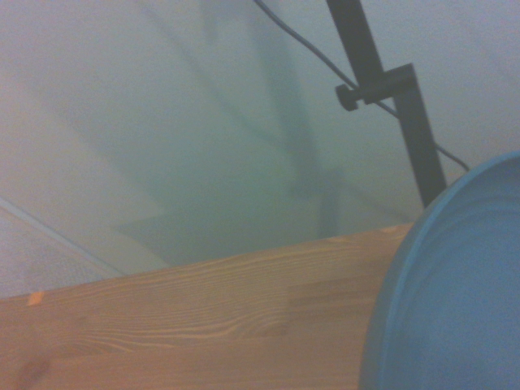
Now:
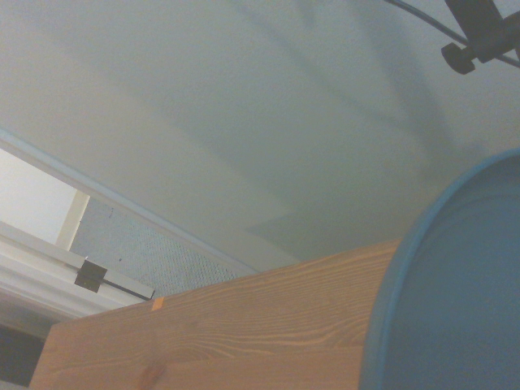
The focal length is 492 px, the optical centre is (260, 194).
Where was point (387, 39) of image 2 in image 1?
[282, 68]
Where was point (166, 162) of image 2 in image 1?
[39, 151]
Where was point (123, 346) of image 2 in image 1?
out of view
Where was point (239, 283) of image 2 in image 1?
[136, 280]
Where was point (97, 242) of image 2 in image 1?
out of view
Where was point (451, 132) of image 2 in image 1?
[320, 155]
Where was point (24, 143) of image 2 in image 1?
out of view
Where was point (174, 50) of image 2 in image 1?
[73, 40]
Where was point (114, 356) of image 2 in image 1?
out of view
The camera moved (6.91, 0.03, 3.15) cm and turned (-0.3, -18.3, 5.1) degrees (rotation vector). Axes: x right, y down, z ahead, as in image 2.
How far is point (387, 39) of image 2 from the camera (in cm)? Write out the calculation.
In image 1: (282, 68)
Lens distortion: small
With the camera's turn undone = (282, 68) rotated by (0.3, 18.3, -5.1) degrees = (435, 48)
Disparity in x = 435 - 387 = 48 px
Pixels from centre = 435 - 260 = 175 px
Depth = (focal length × move right - pixels from centre × move ahead) / disparity = (492 × 6.91 - 175 × 3.15) / 48 = (3399.72 - 551.25) / 48 = 2848.47 / 48 = 59.3 cm
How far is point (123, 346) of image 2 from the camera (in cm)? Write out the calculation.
In image 1: out of view, so can't triangulate
Depth ≈ 61.1 cm
